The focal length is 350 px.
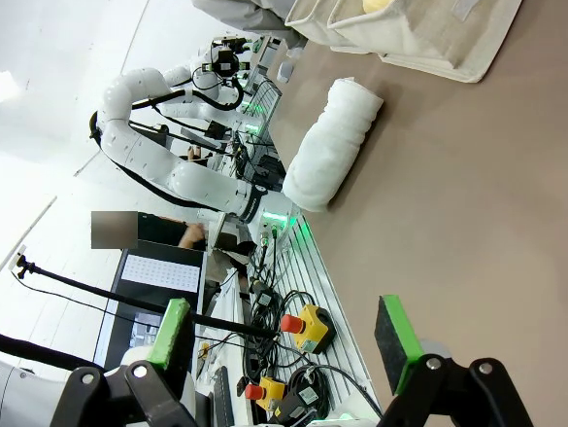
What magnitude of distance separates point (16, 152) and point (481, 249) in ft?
18.146

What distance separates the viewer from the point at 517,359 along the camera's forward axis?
20.6 cm

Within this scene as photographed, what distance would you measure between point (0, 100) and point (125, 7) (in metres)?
2.274

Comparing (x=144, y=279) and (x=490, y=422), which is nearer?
(x=490, y=422)

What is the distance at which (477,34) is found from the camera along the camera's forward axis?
12.12 inches

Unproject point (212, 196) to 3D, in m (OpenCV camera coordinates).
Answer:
(-0.217, -0.050, 1.042)

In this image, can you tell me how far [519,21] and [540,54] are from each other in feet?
0.200

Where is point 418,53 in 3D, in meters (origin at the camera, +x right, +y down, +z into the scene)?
(0.150, -0.178, 0.343)

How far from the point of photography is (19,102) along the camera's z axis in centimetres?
378.6

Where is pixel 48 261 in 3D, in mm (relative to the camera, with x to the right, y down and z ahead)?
(-2402, 477, 2977)

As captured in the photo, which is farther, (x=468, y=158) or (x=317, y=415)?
(x=317, y=415)

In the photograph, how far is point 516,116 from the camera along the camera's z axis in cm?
26.8

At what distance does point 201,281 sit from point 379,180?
1.099 metres

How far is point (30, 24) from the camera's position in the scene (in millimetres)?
3302

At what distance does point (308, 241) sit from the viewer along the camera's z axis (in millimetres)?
966

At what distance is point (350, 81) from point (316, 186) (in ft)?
0.556

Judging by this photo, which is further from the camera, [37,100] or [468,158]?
[37,100]

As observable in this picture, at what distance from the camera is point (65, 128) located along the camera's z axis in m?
4.178

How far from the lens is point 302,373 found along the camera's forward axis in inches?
28.27

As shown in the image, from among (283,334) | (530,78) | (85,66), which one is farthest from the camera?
(85,66)

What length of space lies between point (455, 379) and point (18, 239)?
403.4 cm

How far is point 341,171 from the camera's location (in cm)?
52.5

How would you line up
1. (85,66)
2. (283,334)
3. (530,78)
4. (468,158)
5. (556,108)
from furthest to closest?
(85,66), (283,334), (468,158), (530,78), (556,108)
